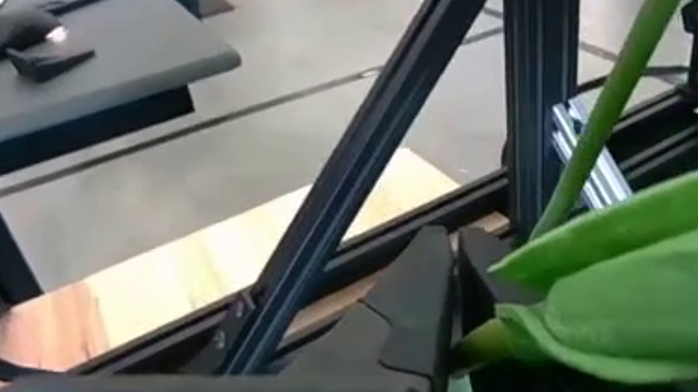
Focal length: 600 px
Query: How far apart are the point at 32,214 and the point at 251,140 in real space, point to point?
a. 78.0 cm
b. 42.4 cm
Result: a
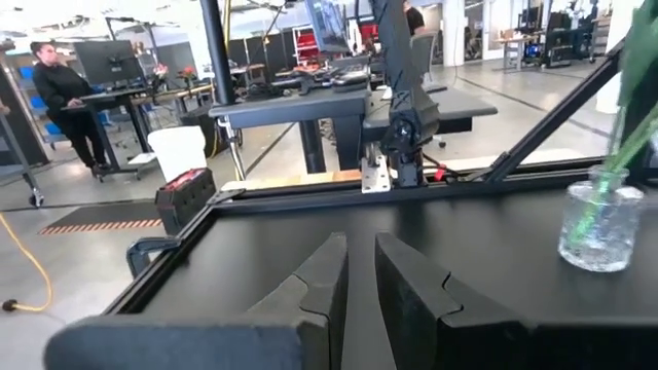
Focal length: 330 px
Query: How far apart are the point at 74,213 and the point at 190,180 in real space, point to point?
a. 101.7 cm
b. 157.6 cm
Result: b
